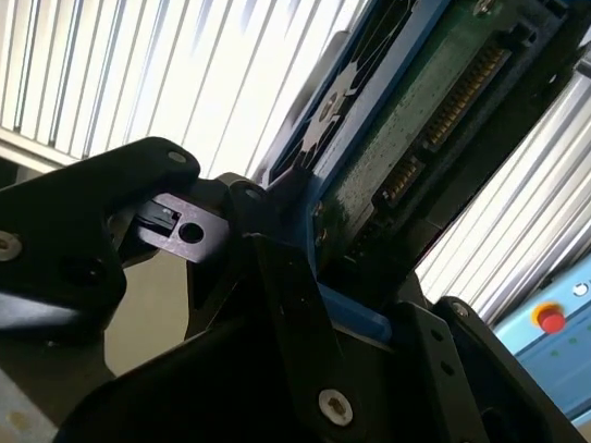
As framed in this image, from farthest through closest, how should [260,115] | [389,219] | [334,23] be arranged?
[260,115]
[334,23]
[389,219]

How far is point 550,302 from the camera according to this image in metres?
0.515

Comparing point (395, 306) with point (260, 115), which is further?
point (260, 115)

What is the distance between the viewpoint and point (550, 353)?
558 millimetres

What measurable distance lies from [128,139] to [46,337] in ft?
1.599

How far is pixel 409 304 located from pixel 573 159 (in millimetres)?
463

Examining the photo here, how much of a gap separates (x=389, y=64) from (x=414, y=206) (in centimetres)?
4.7

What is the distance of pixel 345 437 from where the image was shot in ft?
0.205

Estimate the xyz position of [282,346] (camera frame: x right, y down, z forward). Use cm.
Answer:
(-0.2, 2.1, 7.2)

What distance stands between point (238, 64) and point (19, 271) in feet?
1.422

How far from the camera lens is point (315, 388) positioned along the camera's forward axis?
0.221 ft

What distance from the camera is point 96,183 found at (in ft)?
0.300

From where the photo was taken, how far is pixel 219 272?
0.367 ft

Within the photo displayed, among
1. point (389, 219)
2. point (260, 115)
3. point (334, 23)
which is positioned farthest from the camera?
point (260, 115)

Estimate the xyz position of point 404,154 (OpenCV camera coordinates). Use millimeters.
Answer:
(27, -17, 107)

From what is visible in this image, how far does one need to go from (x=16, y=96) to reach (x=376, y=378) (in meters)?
0.557

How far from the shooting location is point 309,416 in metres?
0.062

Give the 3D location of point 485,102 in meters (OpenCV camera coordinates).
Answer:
(0.044, -0.028, 0.098)

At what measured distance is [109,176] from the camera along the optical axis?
0.311 ft

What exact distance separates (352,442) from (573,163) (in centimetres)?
51.6

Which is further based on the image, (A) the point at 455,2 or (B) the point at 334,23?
(B) the point at 334,23

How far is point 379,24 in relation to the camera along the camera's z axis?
165 mm

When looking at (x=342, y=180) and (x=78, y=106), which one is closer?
(x=342, y=180)
